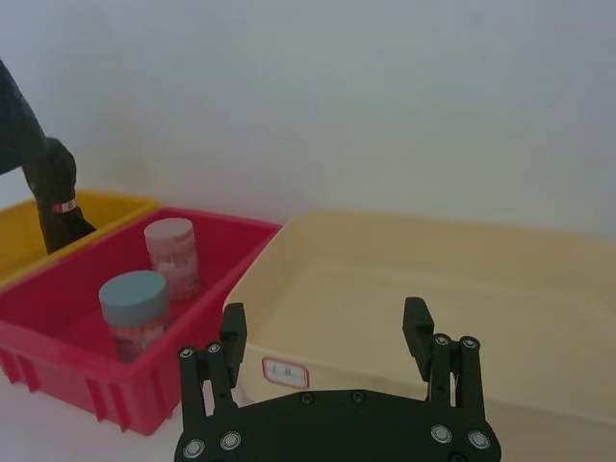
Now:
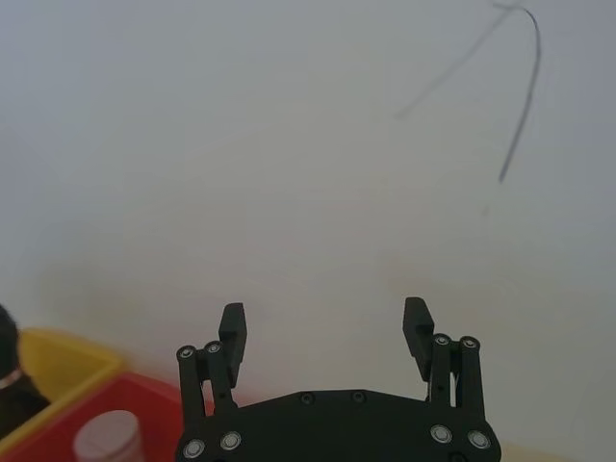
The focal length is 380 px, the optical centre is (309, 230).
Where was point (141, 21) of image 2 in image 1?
out of view
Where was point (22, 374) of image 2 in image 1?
[77, 205]
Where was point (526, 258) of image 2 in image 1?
[506, 49]
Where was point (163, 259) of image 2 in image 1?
[195, 101]
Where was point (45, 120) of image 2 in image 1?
out of view
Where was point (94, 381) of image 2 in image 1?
[141, 211]
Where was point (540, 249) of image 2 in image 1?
[517, 40]
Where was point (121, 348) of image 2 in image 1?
[153, 199]
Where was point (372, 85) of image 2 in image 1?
out of view
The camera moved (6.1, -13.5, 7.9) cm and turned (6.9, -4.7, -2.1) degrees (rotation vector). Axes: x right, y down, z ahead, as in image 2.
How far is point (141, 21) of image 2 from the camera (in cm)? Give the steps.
Match in image 1: out of view, so can't triangulate
Depth by eye ≈ 32.5 cm
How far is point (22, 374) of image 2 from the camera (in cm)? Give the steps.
Match in image 1: (77, 205)
Lens distortion: small
With the camera's turn undone = (77, 205) rotated by (-6.9, 4.7, 2.1) degrees = (118, 243)
Disparity in y = 243 - 374 = -131 px
Pixels from centre = 243 - 230 = 13 px
Depth = (focal length * move down - pixels from centre * move ahead) / disparity = (380 * (-13.5) - 13 * 7.9) / (-131) = (-5130 - 102.7) / (-131) = -5232.7 / (-131) = 39.9 cm
